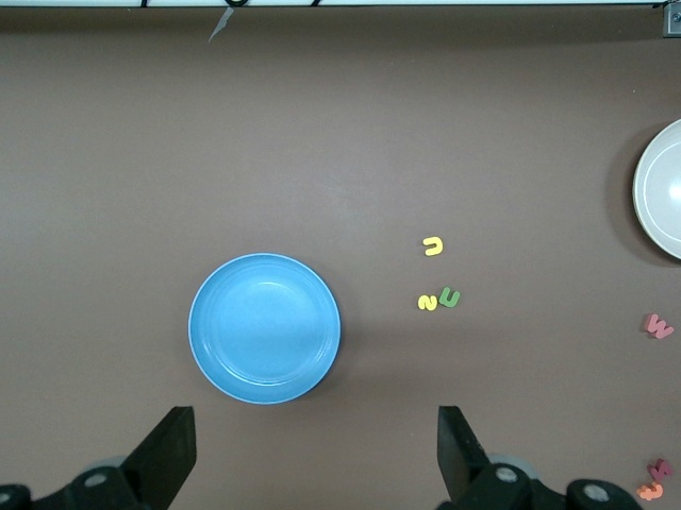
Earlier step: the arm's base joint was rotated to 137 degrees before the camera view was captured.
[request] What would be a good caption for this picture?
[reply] A robot gripper hovers over a table with plates and colourful little letters.
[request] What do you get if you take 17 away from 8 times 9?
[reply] Eight times nine is 72, and taking away 17 leaves 55.
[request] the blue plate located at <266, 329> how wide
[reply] 20.0 centimetres
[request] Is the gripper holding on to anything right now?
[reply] No, nothing
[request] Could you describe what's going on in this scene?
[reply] A blue plate sits on a plain brownish-grey surface, with part of a white dish at the right edge. Small colourful letter-shaped pieces are scattered around the middle and right side. Two dark gripper parts reach in from the bottom.
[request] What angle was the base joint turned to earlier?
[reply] 137 degrees
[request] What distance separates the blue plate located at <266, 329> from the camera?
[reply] 55.6 centimetres
